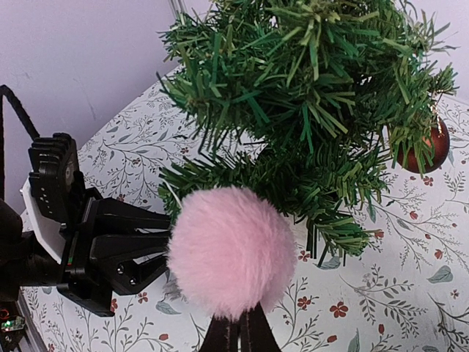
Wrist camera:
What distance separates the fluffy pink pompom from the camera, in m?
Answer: 0.075
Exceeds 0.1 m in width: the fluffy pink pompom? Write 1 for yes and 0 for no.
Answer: 0
